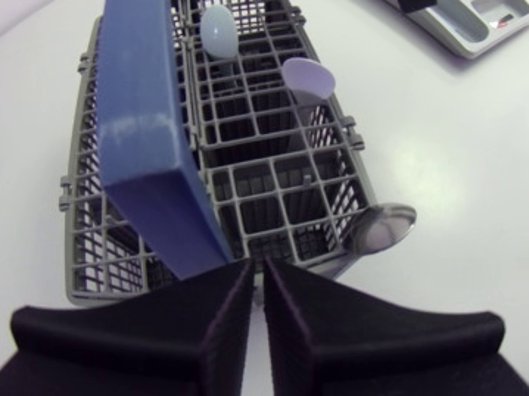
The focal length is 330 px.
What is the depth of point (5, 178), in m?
0.30
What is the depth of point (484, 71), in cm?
33.9
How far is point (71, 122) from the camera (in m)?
0.33
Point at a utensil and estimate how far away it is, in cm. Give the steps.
Pixel: (307, 75)
Edge pixels: (295, 58), (322, 100)
Size in pixels = √((322 - 295)² + (100 - 58)²) = 50 px
True size ≈ 2.9 cm
Depth = focal length × true size / size in pixels = 330 × 2.9 / 50 = 19.1 cm
